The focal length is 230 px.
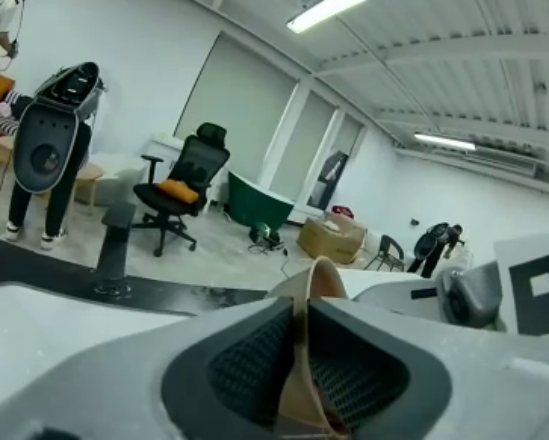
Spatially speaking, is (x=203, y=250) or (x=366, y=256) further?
(x=366, y=256)

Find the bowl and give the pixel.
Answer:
[315, 288]

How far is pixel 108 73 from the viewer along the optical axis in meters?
2.286

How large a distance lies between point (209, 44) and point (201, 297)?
140.00 inches

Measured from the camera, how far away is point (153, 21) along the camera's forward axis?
2.245 meters

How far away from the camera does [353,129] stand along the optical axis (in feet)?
14.523

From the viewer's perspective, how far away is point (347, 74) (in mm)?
3244

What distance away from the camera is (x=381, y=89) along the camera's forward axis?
3199mm

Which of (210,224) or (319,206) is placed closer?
(210,224)

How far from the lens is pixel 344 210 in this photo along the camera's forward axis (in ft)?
13.641

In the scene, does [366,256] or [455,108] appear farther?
[366,256]

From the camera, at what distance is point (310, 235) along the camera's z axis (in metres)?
3.463

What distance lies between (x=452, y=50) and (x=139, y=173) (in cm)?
345.3

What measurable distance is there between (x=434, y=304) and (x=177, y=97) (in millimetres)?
3570

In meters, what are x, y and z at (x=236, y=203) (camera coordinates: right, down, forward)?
(-0.550, -0.236, 3.310)

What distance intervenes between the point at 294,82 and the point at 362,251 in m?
3.380

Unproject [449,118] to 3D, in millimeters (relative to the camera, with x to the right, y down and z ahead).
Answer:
(2852, -1589, 2846)

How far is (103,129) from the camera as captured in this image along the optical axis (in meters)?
2.543
